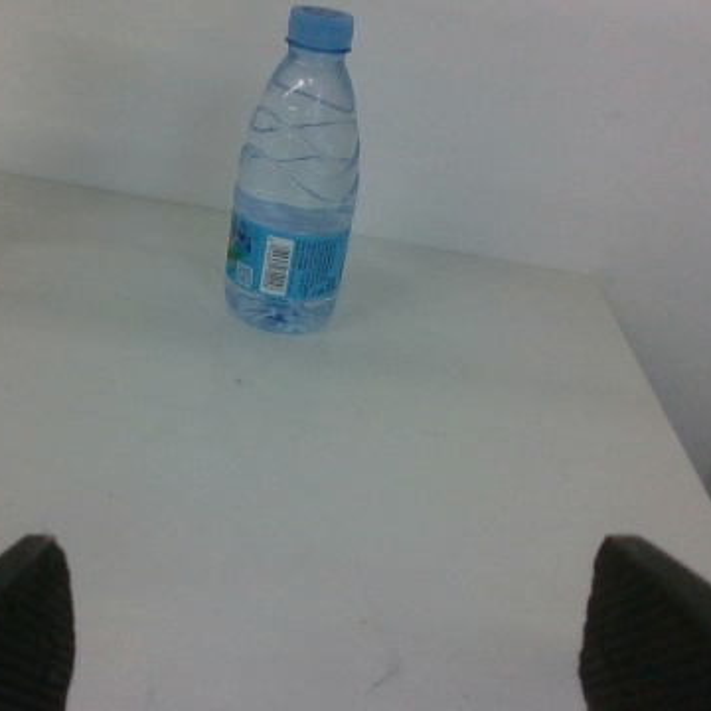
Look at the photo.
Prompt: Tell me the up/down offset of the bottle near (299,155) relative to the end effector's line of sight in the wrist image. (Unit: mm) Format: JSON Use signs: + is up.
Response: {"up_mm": 10}

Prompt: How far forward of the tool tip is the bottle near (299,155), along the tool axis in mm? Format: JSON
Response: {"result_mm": 352}

